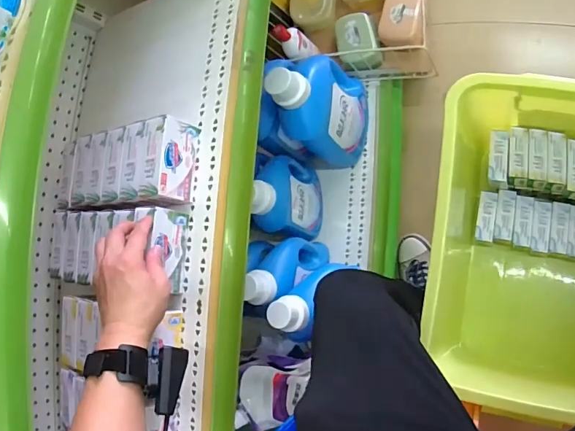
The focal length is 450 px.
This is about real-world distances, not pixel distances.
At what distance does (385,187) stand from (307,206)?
162 millimetres

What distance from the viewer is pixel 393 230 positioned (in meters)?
0.86

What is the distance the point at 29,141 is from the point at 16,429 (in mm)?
214

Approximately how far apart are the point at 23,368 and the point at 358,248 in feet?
2.17

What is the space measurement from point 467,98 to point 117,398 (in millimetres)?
652

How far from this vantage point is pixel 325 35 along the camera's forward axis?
0.92 m

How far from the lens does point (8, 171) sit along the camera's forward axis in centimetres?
27.9

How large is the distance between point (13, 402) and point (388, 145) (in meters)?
0.79

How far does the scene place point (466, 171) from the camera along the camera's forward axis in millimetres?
818

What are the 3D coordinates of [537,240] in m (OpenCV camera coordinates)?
(0.471, 0.026, 0.753)

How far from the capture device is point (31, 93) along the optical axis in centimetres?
29.1

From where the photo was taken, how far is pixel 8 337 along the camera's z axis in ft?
0.87

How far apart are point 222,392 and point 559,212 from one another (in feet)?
2.25

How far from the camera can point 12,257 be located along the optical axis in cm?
27.6

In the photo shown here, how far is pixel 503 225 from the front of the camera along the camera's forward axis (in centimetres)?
78.9

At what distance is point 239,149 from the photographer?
54.2cm

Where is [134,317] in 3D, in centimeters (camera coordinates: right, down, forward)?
(-14.5, 9.3, 39.9)

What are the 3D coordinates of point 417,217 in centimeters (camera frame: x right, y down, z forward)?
(28.4, -0.2, 95.7)
